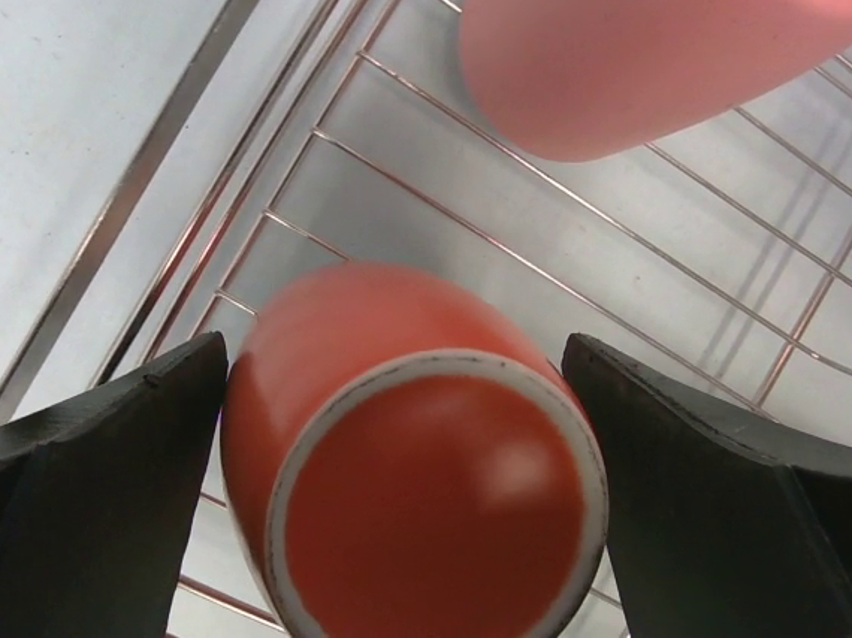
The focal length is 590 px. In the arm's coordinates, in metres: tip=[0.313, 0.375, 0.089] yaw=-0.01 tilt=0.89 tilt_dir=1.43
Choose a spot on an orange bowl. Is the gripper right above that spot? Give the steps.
Orange bowl: at (416, 484)
Where the gripper would land: (393, 349)
Gap right in the image ~ -0.005 m (measured in the arm's xy plane; from this camera angle, the point appears right of the landing spot)
Gap up in the image ~ -0.014 m
Image right, in the arm's axes = (cos(yaw), sin(yaw)) = (cos(-0.01), sin(-0.01)) = (1.000, -0.010)
Image up, in the arm's axes = (-sin(yaw), cos(yaw)) = (0.010, 1.000)
Move = gap right * image right + gap up * image up = -0.005 * (1.000, -0.010) + (-0.014) * (0.010, 1.000) = (-0.005, -0.014) m
Goal = tip + move = (0.313, 0.375) + (-0.005, -0.014) = (0.308, 0.361) m
Length of the move = sqrt((-0.005)**2 + (-0.014)**2) = 0.015 m
Lined up (within 0.02 m)? 0.015 < 0.02, so yes
